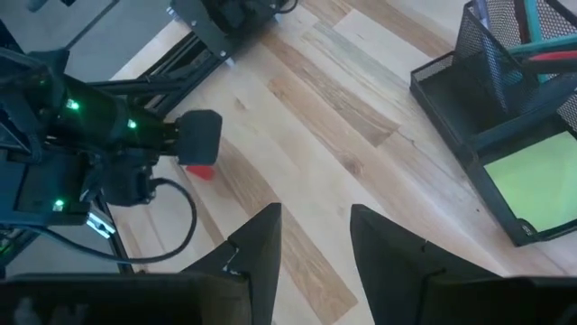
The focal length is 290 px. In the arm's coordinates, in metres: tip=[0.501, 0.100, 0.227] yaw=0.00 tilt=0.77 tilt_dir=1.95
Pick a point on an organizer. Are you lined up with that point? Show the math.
Organizer: pixel (496, 109)
Spot straight below the gripper: (373, 249)
Error right in the picture ≈ 0.138 m
Error up in the picture ≈ 0.135 m
Picture right, in the arm's axes = (cos(yaw), sin(yaw)) = (cos(0.00), sin(0.00)) = (1.000, 0.000)
Picture up, in the arm's axes = (-sin(yaw), cos(yaw)) = (0.000, 1.000)
Move = error right × picture right + error up × picture up = 0.138 × (1.000, 0.000) + 0.135 × (0.000, 1.000) = (0.138, 0.135) m
New position = tip + move = (0.501, 0.100) + (0.138, 0.135) = (0.639, 0.235) m
Distance to move = √(0.138² + 0.135²) = 0.193 m
Lined up (within 0.02 m)? 0.193 ≥ 0.02, so no
